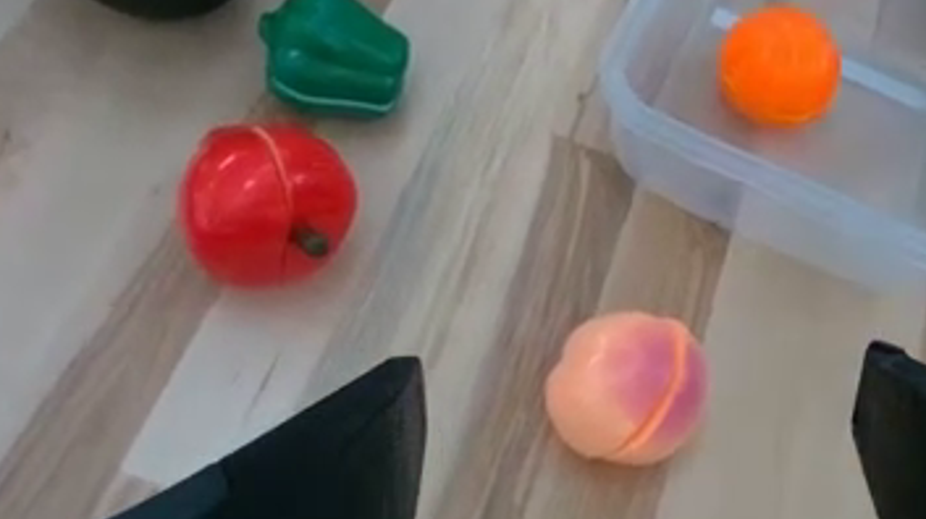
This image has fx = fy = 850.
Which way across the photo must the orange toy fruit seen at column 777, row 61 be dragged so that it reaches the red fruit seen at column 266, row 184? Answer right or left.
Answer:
left
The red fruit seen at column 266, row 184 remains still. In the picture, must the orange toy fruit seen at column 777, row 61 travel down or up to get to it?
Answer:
down
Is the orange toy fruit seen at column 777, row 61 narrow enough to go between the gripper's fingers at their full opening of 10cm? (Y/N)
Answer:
Y
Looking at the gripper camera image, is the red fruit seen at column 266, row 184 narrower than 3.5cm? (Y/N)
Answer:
N
